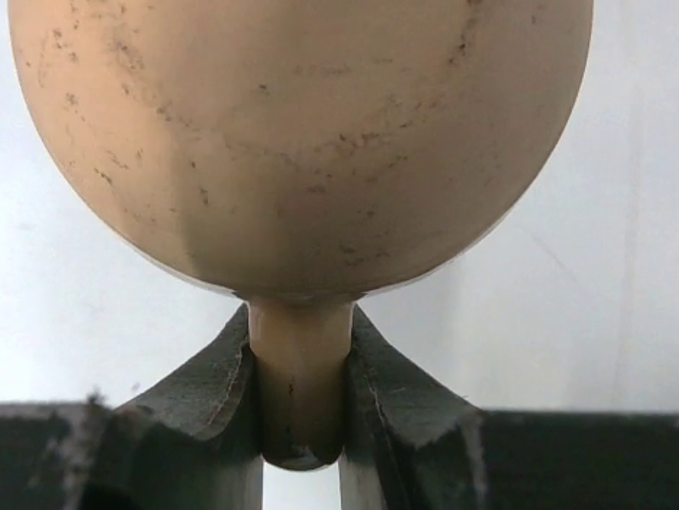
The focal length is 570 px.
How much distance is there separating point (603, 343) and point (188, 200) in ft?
0.666

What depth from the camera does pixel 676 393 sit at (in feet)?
0.732

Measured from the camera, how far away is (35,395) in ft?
1.127

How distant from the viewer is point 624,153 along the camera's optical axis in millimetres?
225

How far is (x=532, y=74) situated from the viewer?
82mm

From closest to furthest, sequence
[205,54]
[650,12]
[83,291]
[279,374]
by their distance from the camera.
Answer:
[205,54]
[279,374]
[650,12]
[83,291]

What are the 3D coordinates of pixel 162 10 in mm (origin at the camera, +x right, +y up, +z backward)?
(-23, 32, -73)

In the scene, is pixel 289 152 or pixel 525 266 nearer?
pixel 289 152

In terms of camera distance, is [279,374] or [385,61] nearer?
[385,61]

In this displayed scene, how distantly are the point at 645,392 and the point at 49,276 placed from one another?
0.318 metres

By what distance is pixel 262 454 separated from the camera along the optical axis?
0.364 feet

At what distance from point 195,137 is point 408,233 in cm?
3.3

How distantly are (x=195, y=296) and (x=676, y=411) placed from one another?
224mm

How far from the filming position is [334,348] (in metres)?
0.103

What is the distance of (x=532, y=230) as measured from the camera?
0.239m

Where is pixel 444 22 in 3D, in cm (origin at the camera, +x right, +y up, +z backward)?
(1.4, 3.1, -7.6)

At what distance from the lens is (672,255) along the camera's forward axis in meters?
0.221

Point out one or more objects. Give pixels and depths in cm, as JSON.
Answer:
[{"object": "peach mug", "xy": [301, 98], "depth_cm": 7.5}]
